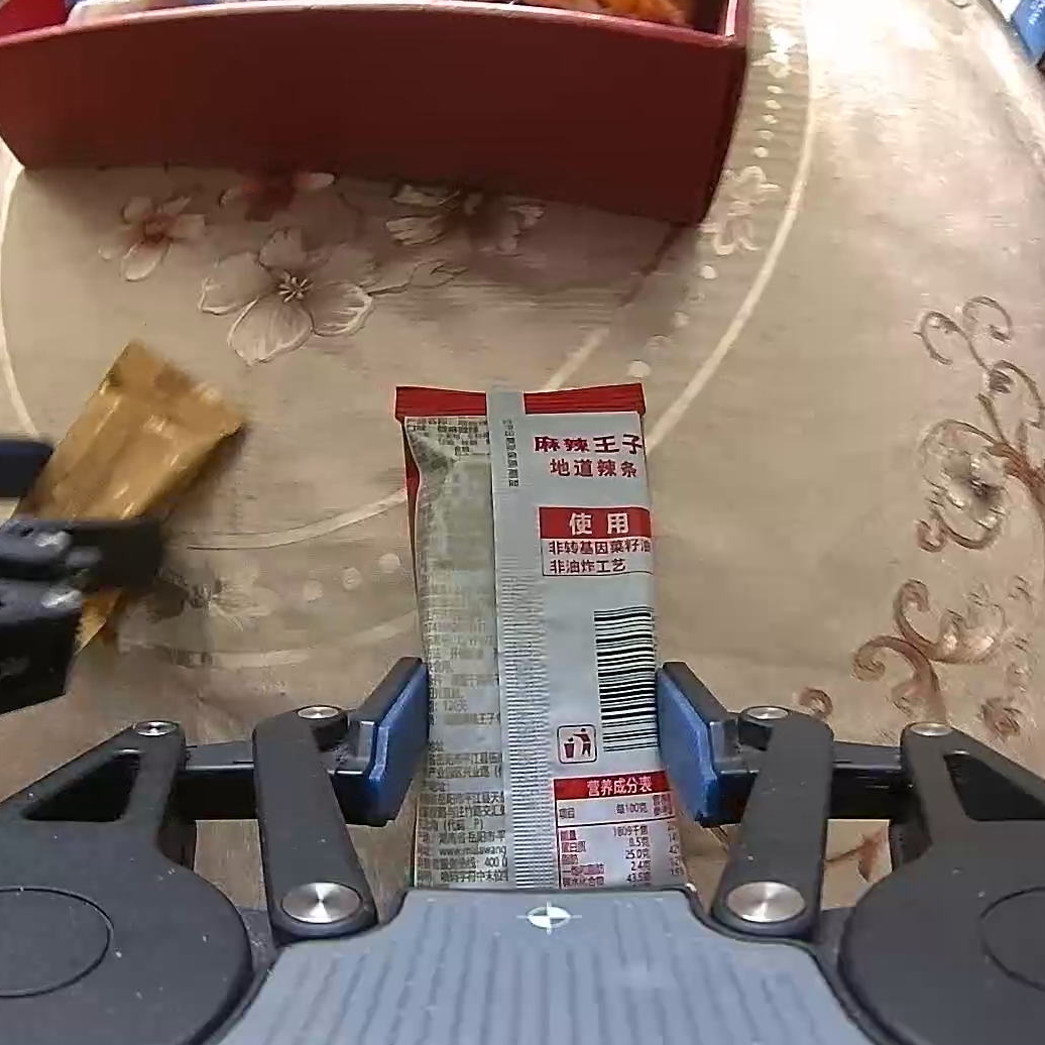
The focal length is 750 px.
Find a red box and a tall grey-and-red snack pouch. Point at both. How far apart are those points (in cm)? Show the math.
Red box: at (613, 114), depth ≈ 17.7 cm
Tall grey-and-red snack pouch: at (530, 492), depth ≈ 14.9 cm
Difference in the image plane ≈ 10.2 cm
Depth difference = 17.7 - 14.9 = 2.8 cm
Total distance = √(difference in the image plane² + depth difference²) = √(10.2² + 2.8²) = 10.6 cm
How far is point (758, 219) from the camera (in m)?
0.21
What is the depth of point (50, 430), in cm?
18.8
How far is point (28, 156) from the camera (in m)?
0.23
